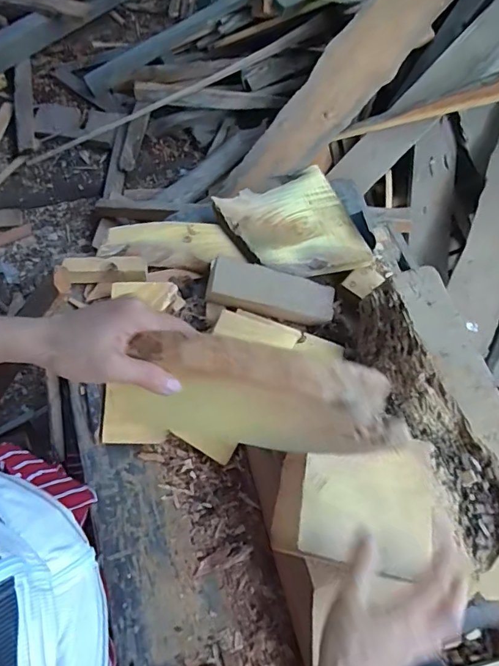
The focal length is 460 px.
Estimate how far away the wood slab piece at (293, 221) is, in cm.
83.9
